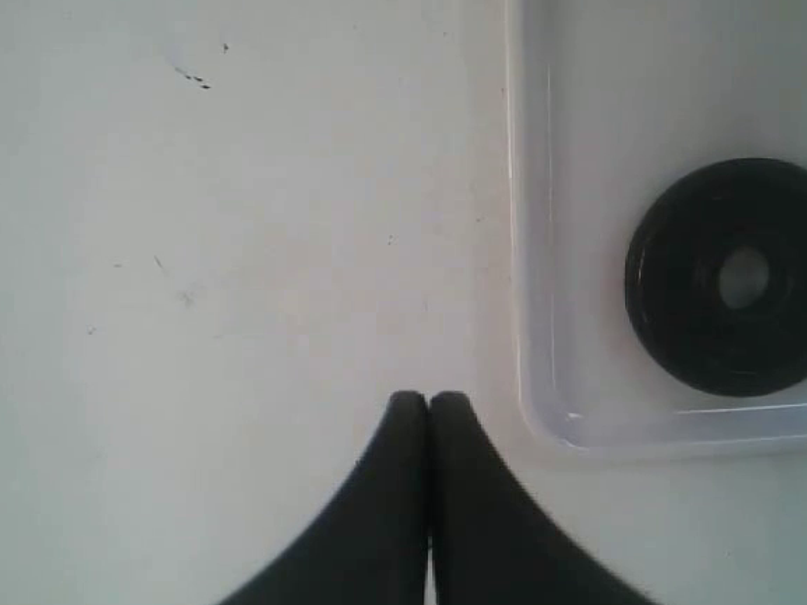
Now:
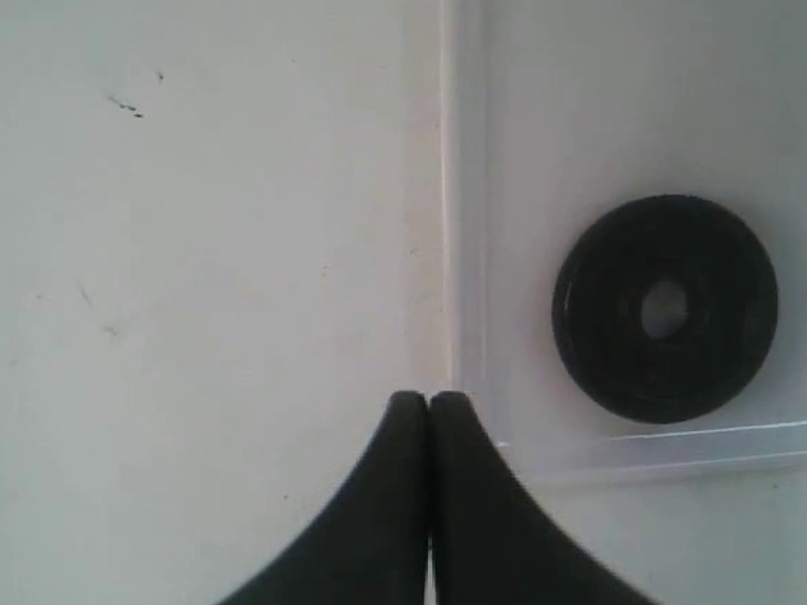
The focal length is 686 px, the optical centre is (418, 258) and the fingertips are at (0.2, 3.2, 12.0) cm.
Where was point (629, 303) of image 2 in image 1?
[707, 272]
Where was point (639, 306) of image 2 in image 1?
[717, 275]
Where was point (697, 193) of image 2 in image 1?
[777, 157]
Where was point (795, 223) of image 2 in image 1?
out of view
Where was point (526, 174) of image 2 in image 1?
[595, 142]
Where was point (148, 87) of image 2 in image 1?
[213, 57]
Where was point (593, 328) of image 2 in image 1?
[668, 298]
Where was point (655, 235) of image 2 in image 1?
[733, 202]
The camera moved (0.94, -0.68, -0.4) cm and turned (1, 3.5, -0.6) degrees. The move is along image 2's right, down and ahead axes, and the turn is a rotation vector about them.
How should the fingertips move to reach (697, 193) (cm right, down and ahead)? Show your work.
Same point in image 1: (777, 157)
Lens distortion: small
With the camera's turn undone = (777, 157) rotated by (-1, -3.5, 0.6) degrees = (725, 175)
Shift in x = 725 - 697 = 28 px
Pixels from centre = 725 - 418 = 307 px
Depth = (focal length × move right - pixels from centre × move ahead) / shift = (686 × 0.94 - 307 × (-0.4)) / 28 = (644.84 - (-122.8)) / 28 = 767.64 / 28 = 27.4 cm
Right of the camera = (x - centre x) × depth / focal length = (697 - 418) × 27.4 / 686 = 11.1 cm
Down from the camera = (y - centre y) × depth / focal length = (193 - 258) × 27.4 / 686 = -2.6 cm
Offset = (right, down, depth) - fingertips = (11.1, -2.6, 27.4) - (0.2, 3.2, 12.0) = (10.9, -5.8, 15.4) cm
Between the fingers? no
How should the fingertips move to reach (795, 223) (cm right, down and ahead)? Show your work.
Same point in image 1: out of view, so can't triangulate
Depth by eye ≈ 28.9 cm
Right of the camera ≈ 15.7 cm
Down from the camera ≈ -1.5 cm
Offset = (right, down, depth) - fingertips = (15.7, -1.5, 28.9) - (0.2, 3.2, 12.0) = (15.5, -4.7, 16.9) cm
Between the fingers? no
